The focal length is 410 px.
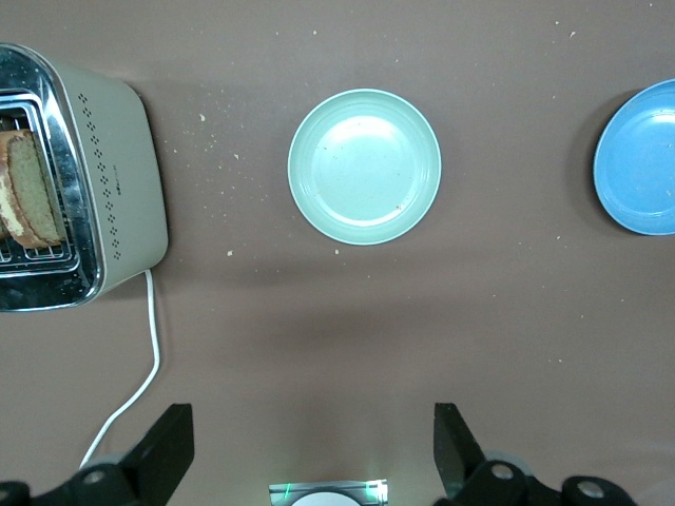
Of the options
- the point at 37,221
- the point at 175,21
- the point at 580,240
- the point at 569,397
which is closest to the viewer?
the point at 37,221

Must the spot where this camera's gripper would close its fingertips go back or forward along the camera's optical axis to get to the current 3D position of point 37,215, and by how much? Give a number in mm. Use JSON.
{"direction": "forward", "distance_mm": 200}

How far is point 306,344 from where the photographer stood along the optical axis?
611 millimetres

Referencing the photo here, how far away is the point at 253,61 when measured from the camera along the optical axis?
1.706ft

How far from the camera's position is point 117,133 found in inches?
17.52

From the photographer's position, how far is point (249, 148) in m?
0.55

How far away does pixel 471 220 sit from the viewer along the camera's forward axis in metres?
0.57

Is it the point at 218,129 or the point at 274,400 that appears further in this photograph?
the point at 274,400

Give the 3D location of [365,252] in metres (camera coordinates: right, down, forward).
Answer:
(0.035, -0.007, 0.578)

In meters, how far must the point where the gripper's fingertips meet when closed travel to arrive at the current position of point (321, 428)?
0.53

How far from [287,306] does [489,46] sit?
0.44 metres

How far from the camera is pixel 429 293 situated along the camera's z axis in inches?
23.32

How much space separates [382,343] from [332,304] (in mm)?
96

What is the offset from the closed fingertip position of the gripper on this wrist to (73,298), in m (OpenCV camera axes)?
(-0.259, -0.020, 0.244)

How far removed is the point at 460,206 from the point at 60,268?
18.78 inches

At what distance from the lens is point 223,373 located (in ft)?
2.05

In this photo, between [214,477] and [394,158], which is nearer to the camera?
[394,158]

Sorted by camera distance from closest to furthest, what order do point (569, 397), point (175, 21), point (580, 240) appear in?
point (175, 21) → point (580, 240) → point (569, 397)

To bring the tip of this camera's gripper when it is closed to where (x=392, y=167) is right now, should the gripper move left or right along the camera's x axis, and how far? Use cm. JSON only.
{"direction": "right", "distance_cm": 8.0}

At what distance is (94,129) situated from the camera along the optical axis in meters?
0.41

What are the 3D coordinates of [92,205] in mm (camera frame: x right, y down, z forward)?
(-242, -51, 394)

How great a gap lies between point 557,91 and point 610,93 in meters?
0.07

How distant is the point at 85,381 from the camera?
2.056ft

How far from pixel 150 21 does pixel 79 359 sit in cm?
49.3

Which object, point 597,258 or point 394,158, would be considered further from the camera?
point 597,258

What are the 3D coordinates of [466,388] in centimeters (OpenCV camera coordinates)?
(19.4, 20.3, 62.9)

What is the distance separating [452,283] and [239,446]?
16.76 inches
